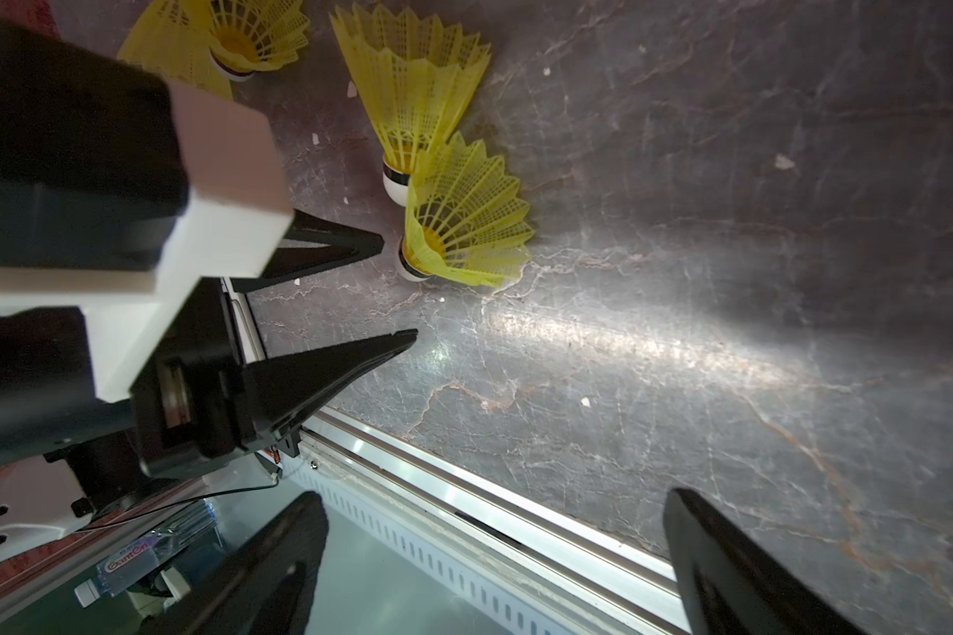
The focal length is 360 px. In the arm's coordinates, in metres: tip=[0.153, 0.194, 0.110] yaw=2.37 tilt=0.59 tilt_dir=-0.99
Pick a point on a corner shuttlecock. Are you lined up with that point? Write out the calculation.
Corner shuttlecock: pixel (173, 54)
Going straight down, the gripper lands at: (609, 358)
Error right in the image ~ -0.290 m
Error up in the image ~ 0.149 m
Image right, in the arm's axes = (cos(yaw), sin(yaw)) = (cos(2.37), sin(2.37)) = (-0.717, 0.697)
Image up, in the arm's axes = (-sin(yaw), cos(yaw)) = (-0.697, -0.717)
Move = error right * image right + error up * image up = -0.290 * (-0.717, 0.697) + 0.149 * (-0.697, -0.717) = (0.104, -0.309) m
New position = tip + move = (0.153, 0.194) + (0.104, -0.309) = (0.257, -0.115) m
Distance to move = sqrt(0.104**2 + (-0.309)**2) = 0.326 m
Lined up (within 0.02 m)? 0.326 >= 0.02, so no
